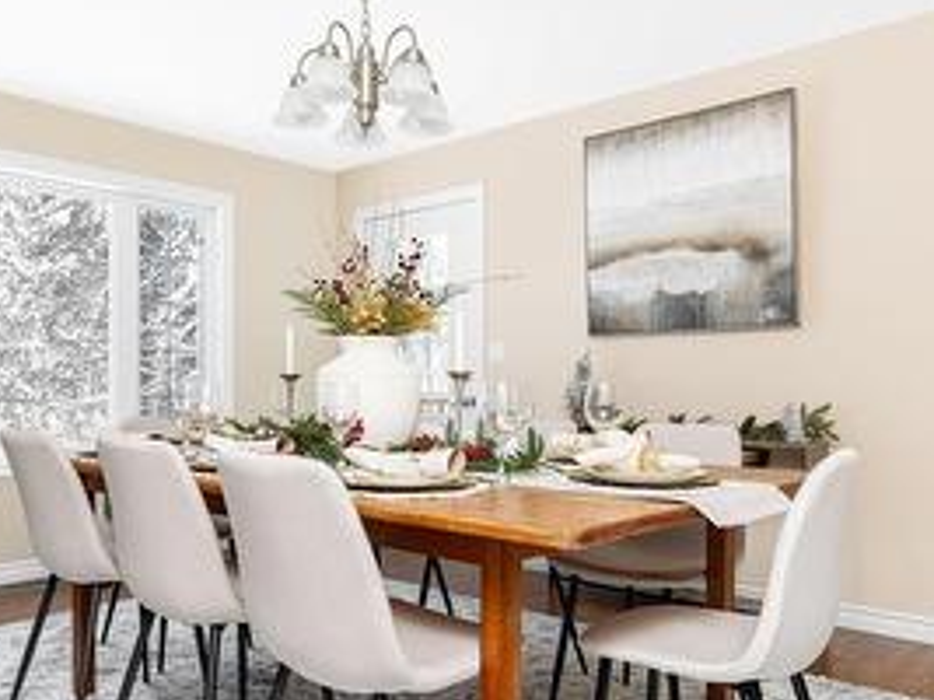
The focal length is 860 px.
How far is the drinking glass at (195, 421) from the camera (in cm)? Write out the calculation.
Edges: (203, 379), (192, 462)
Real size: about 26.1 cm
Size in pixels = sqrt((203 - 192)^2 + (462 - 379)^2) = 84 px
Depth = focal length * real size / size in pixels = 860 * 26.1 / 84 = 267.2 cm
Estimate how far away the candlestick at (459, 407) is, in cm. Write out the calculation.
Edges: (461, 368), (461, 445)
Real size: about 21.2 cm
Size in pixels = 445 - 368 = 77 px
Depth = focal length * real size / size in pixels = 860 * 21.2 / 77 = 236.8 cm
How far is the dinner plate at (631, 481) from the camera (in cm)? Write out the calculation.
Edges: (574, 481), (715, 479)
Real size: about 30.7 cm
Size in pixels = sqrt((715 - 574)^2 + (481 - 479)^2) = 141 px
Depth = focal length * real size / size in pixels = 860 * 30.7 / 141 = 187.2 cm
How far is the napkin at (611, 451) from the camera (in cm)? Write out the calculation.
Edges: (574, 455), (641, 456)
Real size: about 16.0 cm
Size in pixels = sqrt((641 - 574)^2 + (456 - 455)^2) = 67 px
Depth = focal length * real size / size in pixels = 860 * 16.0 / 67 = 205.4 cm
